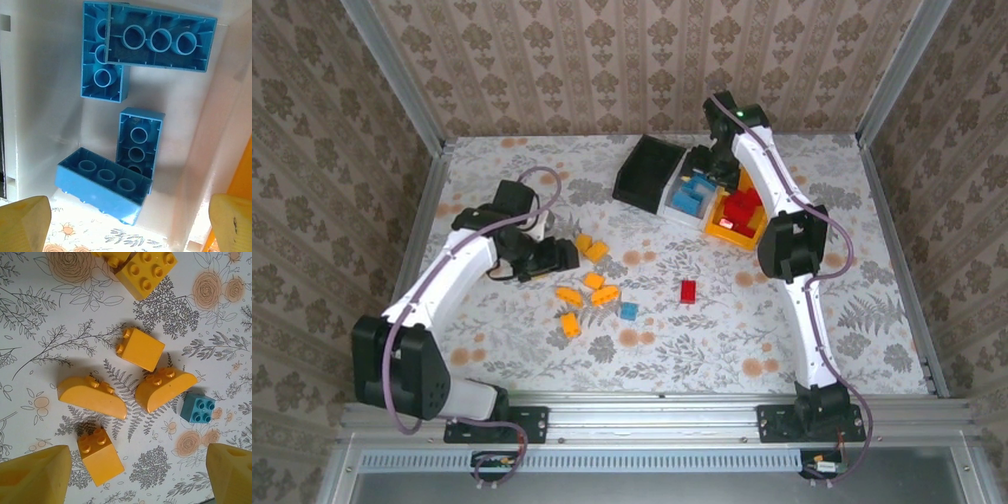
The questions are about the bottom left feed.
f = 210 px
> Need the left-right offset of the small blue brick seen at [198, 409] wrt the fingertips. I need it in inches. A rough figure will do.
Approximately 3 in to the right.
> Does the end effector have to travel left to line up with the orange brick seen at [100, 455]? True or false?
true
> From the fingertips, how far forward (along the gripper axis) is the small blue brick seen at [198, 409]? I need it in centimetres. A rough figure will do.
13 cm or so.
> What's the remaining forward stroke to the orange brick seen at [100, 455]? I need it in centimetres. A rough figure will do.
7 cm forward.
